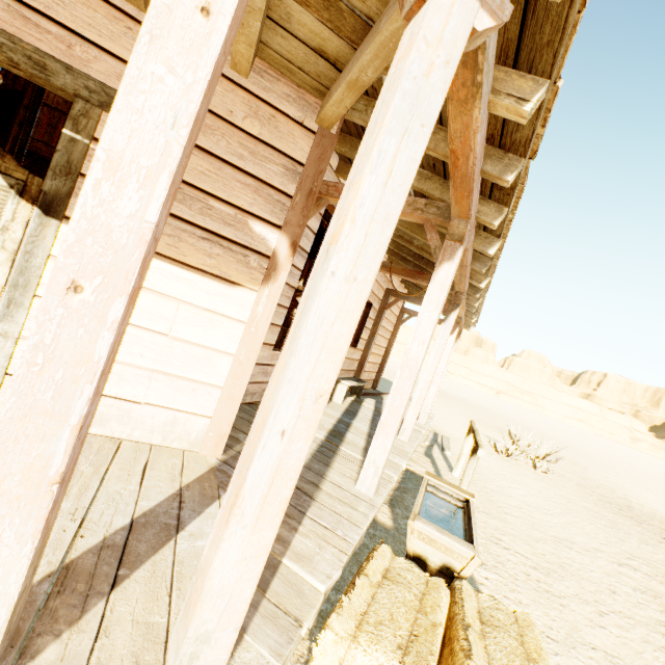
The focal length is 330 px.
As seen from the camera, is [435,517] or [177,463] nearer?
[177,463]

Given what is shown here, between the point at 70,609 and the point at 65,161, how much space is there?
2.37 meters

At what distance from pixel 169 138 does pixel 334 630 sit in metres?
2.06

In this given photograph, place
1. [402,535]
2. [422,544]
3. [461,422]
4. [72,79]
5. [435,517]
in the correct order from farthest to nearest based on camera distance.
[461,422]
[435,517]
[402,535]
[422,544]
[72,79]

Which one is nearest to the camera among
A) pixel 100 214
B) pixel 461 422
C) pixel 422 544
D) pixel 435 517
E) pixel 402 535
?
pixel 100 214

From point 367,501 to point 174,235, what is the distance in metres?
2.67

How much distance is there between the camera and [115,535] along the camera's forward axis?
63.3 inches

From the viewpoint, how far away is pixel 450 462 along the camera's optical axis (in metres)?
6.96

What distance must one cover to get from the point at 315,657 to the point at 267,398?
131cm

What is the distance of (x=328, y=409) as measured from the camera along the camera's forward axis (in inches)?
225

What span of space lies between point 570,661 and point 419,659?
6.53ft

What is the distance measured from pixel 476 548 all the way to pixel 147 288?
10.6 feet

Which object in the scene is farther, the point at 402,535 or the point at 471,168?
the point at 402,535

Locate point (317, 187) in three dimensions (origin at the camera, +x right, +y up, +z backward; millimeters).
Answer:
(-122, 1171, -2686)

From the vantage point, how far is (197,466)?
2.48m

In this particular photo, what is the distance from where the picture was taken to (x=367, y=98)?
9.11ft

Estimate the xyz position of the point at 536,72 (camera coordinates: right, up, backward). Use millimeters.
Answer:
(1036, 1321, -1688)

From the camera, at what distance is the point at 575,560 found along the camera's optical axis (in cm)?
441

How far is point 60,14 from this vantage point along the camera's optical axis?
6.55ft

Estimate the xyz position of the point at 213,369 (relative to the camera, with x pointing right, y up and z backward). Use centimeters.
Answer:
(-94, -29, -262)

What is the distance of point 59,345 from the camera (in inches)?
33.5

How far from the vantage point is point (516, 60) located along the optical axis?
1.70 meters

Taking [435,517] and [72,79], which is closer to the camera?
[72,79]
